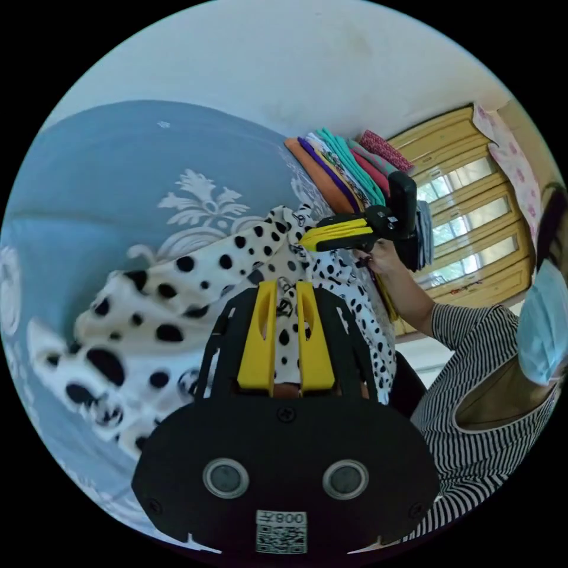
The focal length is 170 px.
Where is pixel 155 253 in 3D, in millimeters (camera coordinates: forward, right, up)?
(149, -146, 40)

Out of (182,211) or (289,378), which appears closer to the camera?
(182,211)

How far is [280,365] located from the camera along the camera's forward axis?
0.723 ft

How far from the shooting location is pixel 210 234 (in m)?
0.21

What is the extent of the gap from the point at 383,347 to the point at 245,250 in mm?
545

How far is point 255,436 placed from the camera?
0.04 meters

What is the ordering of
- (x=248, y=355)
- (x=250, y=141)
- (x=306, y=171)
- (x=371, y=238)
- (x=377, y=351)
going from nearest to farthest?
(x=248, y=355), (x=371, y=238), (x=250, y=141), (x=377, y=351), (x=306, y=171)

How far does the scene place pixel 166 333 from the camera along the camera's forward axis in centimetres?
13.0

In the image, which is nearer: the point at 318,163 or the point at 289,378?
the point at 289,378

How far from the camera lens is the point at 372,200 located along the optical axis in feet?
1.70

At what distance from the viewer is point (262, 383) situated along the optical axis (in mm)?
62

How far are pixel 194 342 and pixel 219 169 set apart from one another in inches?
11.68

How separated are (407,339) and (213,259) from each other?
243.9 cm

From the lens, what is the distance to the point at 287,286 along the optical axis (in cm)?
28.6

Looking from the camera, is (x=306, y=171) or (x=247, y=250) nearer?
(x=247, y=250)

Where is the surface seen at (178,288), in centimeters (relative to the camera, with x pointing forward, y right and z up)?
(15.7, -11.6, 0.1)

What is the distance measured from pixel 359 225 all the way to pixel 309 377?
22.4 centimetres

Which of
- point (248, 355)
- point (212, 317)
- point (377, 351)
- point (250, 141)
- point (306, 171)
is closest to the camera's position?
point (248, 355)

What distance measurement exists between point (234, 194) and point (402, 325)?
2.43 m

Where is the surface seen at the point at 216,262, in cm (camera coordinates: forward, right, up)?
(19.9, -8.9, 3.4)

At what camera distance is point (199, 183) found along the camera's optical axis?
21.1 centimetres

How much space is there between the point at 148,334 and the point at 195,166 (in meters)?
0.27

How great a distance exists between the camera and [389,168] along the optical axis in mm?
747
